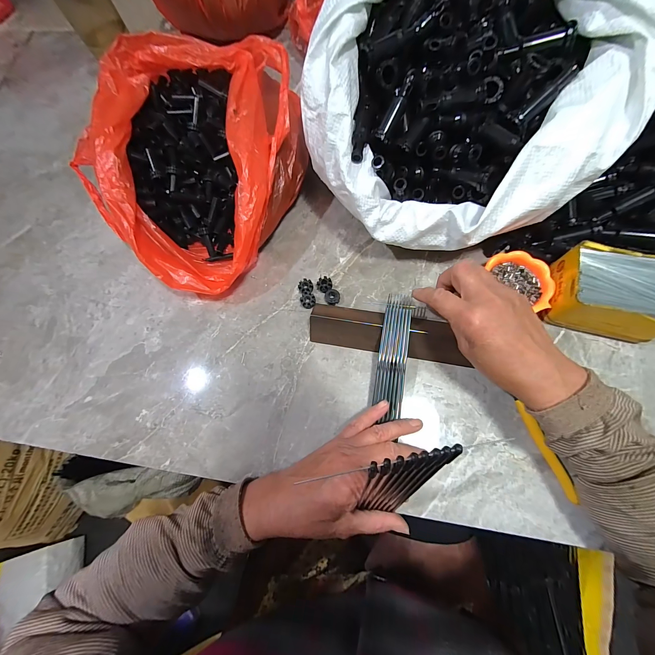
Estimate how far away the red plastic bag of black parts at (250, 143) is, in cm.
37.9
